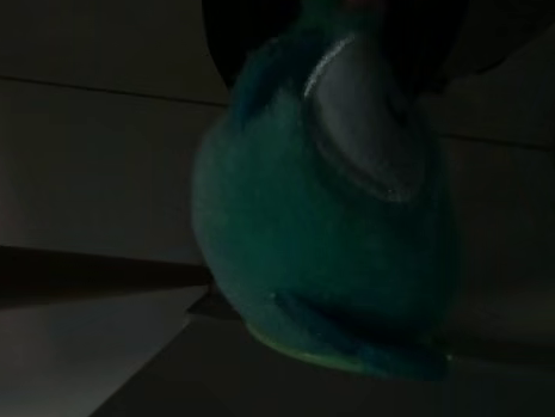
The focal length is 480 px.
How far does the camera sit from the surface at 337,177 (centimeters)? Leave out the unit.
6.8
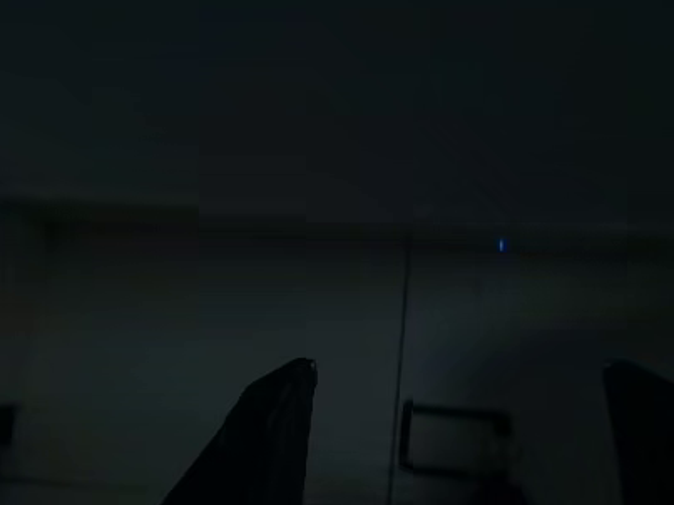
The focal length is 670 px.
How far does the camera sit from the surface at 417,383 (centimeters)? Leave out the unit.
63.4
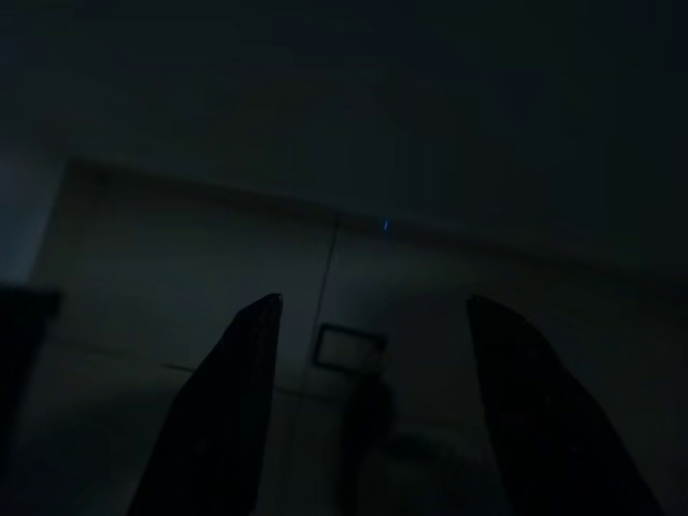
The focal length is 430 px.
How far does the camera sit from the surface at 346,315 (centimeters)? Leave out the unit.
64.4
